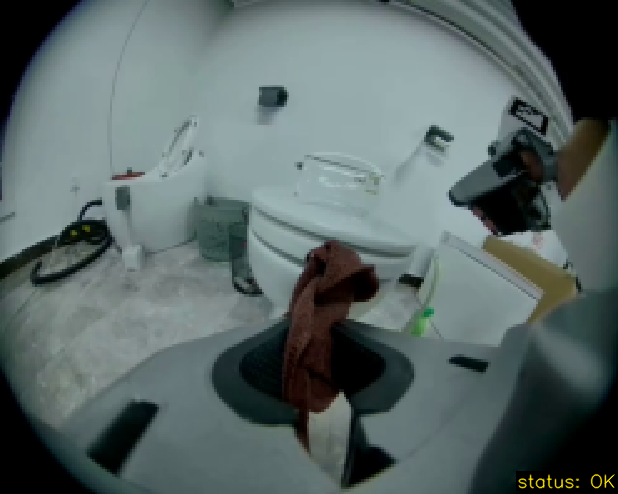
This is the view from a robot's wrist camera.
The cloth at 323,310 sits 3.8 in from the camera.
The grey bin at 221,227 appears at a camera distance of 26.4 in.
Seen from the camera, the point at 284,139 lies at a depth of 33.3 in.
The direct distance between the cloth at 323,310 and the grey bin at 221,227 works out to 29.2 in.
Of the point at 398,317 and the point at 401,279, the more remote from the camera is the point at 401,279.
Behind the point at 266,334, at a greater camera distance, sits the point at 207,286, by 18.9 in.
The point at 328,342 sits 3.5 in from the camera.
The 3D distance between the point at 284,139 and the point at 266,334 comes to 43.1 in.
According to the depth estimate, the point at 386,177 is 32.5 in from the camera.
